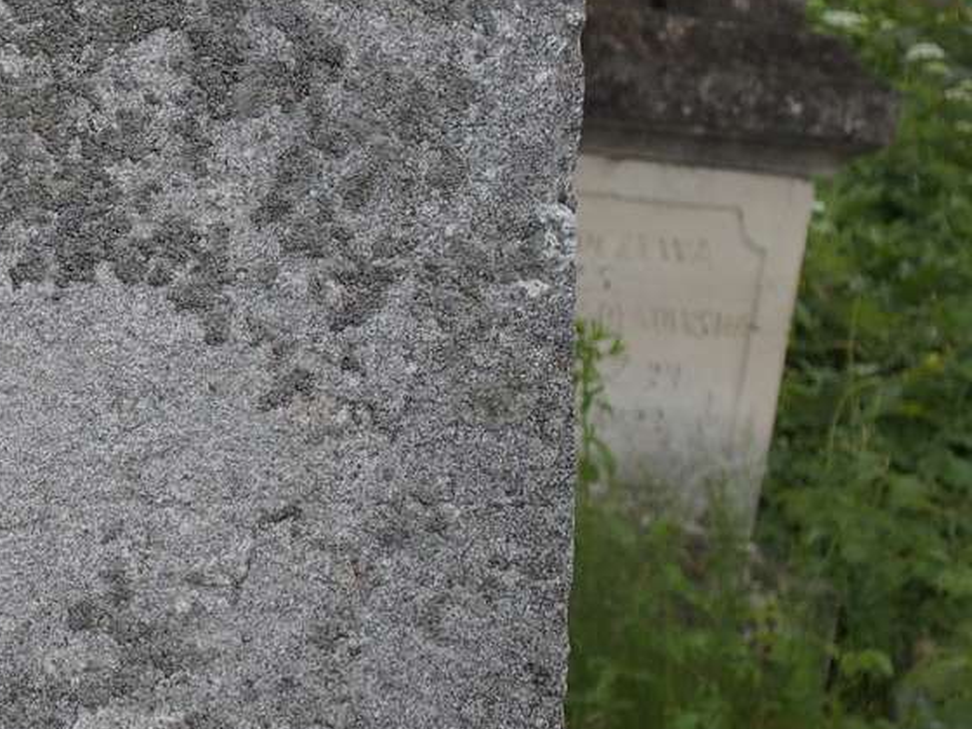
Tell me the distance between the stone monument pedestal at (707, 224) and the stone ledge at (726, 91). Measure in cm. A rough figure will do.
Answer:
They're about 19 cm apart.
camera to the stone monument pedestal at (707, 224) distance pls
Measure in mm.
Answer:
4932 mm, roughly.
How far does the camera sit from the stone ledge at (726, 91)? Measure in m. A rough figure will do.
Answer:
The camera is 4.84 m from the stone ledge at (726, 91).
